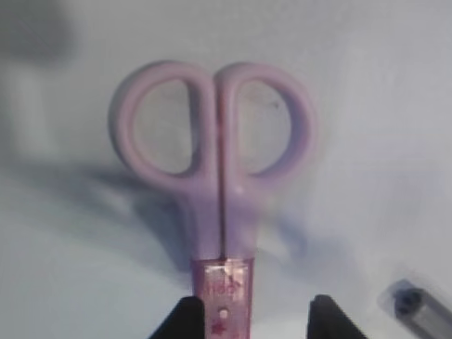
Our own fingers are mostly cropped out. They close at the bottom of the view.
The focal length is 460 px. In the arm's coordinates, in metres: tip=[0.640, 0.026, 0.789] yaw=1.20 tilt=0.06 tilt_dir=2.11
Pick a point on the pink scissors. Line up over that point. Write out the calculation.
Pink scissors: pixel (220, 232)
Where the gripper would land: (254, 294)
Gap right in the image ≈ -0.009 m
Gap up in the image ≈ 0.019 m
Image right, in the arm's axes = (cos(yaw), sin(yaw)) = (cos(1.20), sin(1.20)) = (0.362, 0.932)
Image up, in the arm's axes = (-sin(yaw), cos(yaw)) = (-0.932, 0.362)
Move = gap right * image right + gap up * image up = -0.009 * (0.362, 0.932) + 0.019 * (-0.932, 0.362) = (-0.021, -0.002) m
New position = tip + move = (0.640, 0.026) + (-0.021, -0.002) = (0.619, 0.024) m
Distance to move = sqrt((-0.021)^2 + (-0.002)^2) = 0.021 m
Already lined up (within 0.02 m)? 0.021 >= 0.02, so no
